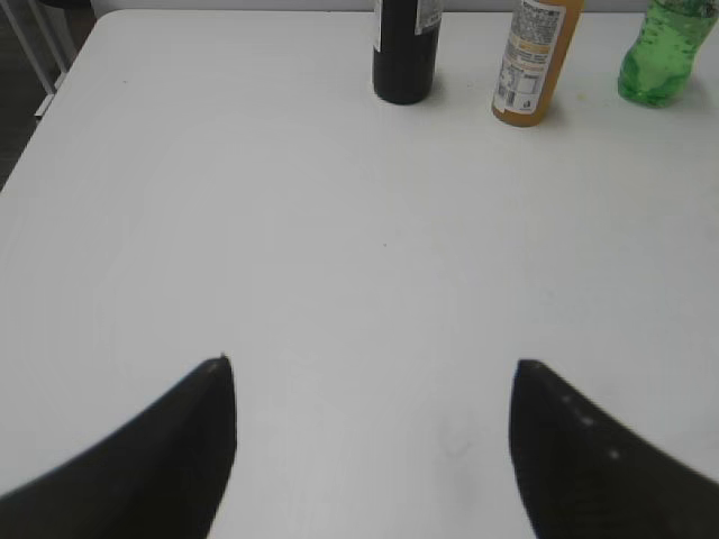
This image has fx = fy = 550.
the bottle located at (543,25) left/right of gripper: right
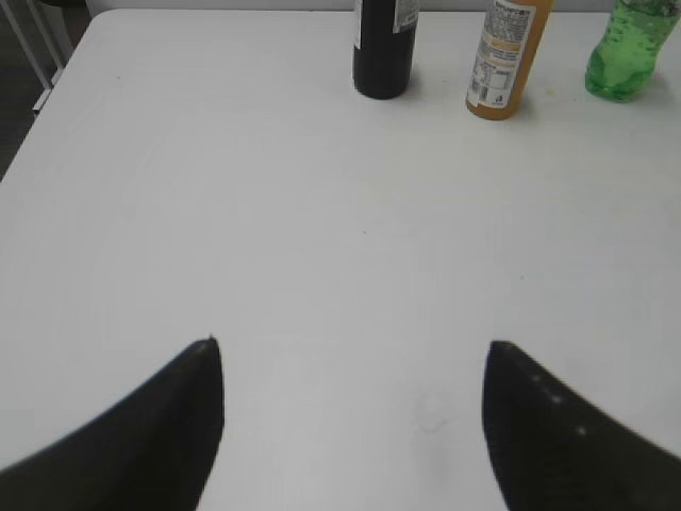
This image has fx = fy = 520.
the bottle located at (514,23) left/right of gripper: right
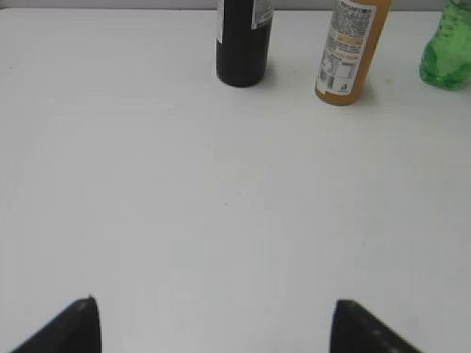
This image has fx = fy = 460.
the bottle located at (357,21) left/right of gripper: right
